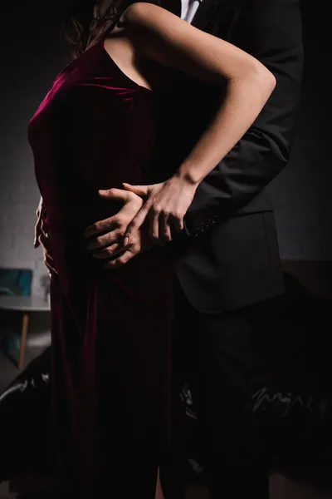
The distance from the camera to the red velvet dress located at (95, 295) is 166 cm.
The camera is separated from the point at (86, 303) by 170 cm.
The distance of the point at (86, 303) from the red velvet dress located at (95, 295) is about 5 cm.
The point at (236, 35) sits 174 cm from the camera.
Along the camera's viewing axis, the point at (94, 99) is 160 cm out.
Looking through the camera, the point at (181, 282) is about 166 cm away.
